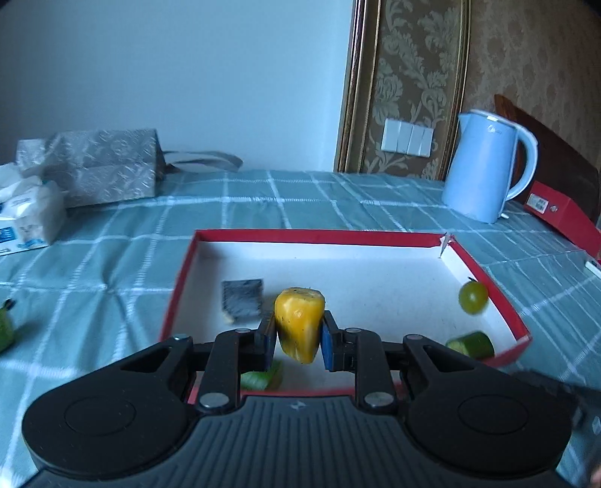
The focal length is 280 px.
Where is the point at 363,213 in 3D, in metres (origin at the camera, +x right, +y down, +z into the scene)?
(0.109, -0.061, 0.453)

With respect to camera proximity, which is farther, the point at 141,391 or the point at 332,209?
the point at 332,209

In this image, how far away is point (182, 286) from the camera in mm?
227

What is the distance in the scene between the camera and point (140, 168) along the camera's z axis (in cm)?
40.0

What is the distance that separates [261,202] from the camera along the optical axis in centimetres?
44.8

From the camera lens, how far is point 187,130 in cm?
61.7

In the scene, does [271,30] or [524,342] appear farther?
[271,30]

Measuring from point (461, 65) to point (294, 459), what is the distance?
972mm

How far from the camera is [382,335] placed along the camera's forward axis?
0.23 meters

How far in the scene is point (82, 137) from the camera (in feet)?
1.10

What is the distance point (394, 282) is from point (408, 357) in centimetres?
22.5

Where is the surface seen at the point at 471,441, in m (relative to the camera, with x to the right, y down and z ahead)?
(0.036, 0.040, 0.040)

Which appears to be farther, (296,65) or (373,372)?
(296,65)

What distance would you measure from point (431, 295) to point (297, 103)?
0.57 m

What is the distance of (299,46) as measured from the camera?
563 millimetres

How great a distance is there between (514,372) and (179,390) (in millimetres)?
284

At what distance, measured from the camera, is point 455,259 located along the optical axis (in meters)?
0.32

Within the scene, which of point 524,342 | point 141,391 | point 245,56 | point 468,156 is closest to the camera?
point 141,391

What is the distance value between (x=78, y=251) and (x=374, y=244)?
377mm

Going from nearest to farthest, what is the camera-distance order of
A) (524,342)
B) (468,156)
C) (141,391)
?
(141,391) < (524,342) < (468,156)

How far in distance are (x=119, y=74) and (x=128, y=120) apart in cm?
13.0

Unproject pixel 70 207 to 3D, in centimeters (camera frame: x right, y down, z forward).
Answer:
(-38.3, -7.2, 35.6)

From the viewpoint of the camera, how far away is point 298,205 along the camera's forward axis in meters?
0.45
